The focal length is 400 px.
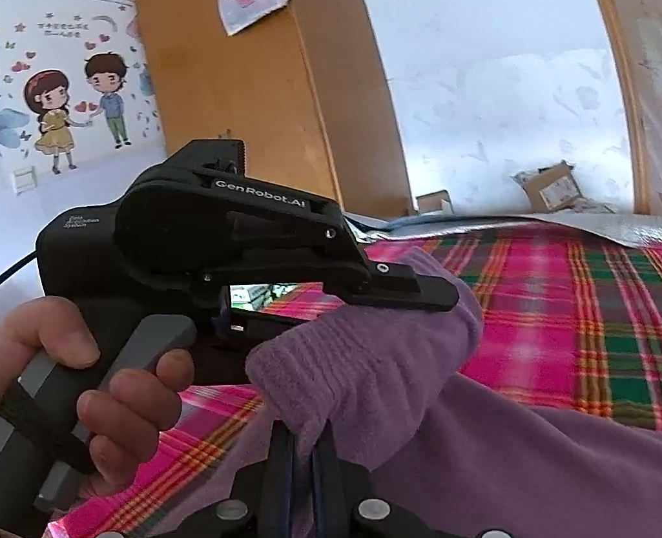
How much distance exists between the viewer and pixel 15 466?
79 mm

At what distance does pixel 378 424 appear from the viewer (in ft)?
0.42

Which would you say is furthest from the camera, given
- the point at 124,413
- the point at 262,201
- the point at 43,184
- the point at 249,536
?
the point at 43,184

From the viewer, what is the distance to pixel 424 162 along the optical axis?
1.63 metres

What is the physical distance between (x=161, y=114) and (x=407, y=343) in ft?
5.77

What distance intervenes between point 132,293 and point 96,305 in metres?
0.01

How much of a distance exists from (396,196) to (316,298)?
1.10 meters

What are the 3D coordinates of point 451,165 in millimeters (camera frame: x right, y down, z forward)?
(497, -437, 1564)

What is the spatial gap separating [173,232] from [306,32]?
124.2 cm

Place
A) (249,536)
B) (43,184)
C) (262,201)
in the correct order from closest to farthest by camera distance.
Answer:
(249,536) → (262,201) → (43,184)

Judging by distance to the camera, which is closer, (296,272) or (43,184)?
(296,272)

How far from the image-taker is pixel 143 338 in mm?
128

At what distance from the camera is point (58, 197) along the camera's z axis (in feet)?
4.08

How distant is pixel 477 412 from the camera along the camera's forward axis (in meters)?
0.23

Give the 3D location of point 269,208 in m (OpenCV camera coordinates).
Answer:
(-0.021, -0.021, 0.136)

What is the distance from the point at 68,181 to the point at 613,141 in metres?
2.04

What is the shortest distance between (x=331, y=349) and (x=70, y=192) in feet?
5.13

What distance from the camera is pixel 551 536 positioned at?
141 mm

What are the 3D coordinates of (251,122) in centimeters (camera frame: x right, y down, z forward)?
(-26.6, -51.9, 130.8)

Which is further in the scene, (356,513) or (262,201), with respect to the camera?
(262,201)

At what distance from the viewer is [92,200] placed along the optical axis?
1.36 metres

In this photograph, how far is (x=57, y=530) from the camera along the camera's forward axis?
0.20 m

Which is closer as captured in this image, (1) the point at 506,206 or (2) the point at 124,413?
(2) the point at 124,413
